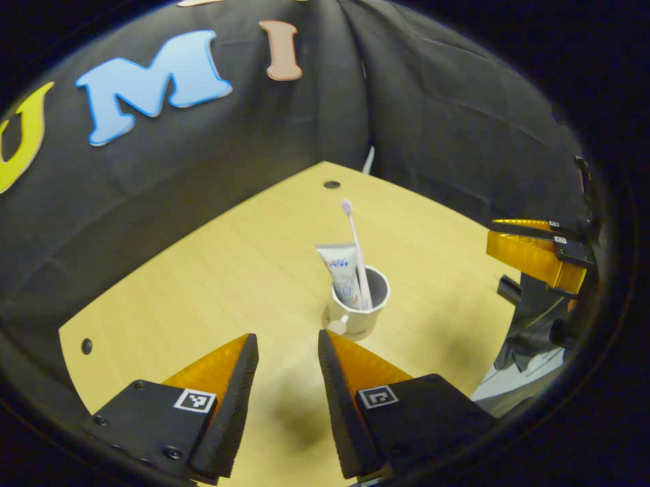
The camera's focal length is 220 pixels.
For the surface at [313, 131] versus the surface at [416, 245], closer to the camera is the surface at [416, 245].
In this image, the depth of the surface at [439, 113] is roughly 620 mm.
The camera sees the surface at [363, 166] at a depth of 1033 mm.
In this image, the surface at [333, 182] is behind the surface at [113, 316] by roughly 383 mm.
